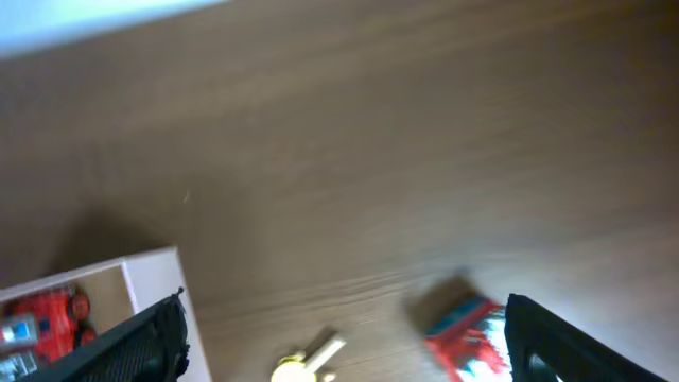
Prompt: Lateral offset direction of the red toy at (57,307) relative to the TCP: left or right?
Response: left

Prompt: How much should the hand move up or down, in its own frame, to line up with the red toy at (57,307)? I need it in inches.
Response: 8.1 in down

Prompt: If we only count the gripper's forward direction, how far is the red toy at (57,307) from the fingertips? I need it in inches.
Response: ~8.6 in

